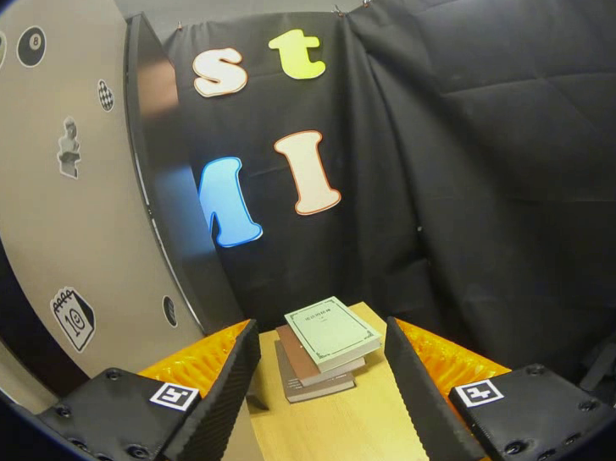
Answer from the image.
Between the surface at (131, 216) and the surface at (266, 122), the one lying at greater depth is the surface at (266, 122).
Between the surface at (212, 121) and the surface at (205, 202), the distance is 31 cm.
Comparing the surface at (484, 181) with the surface at (319, 34), the object at greater depth is the surface at (319, 34).
From the viewpoint of this photo, the surface at (205, 202) is 77 cm away.
The surface at (212, 121) appears at a camera distance of 78 cm.
Going straight from the surface at (254, 64) to the surface at (131, 216) covers 84 cm.
Relative to the camera, the surface at (254, 64) sits at a depth of 79 cm.
Straight-line distance, the surface at (266, 122) to the surface at (484, 181): 72 cm.
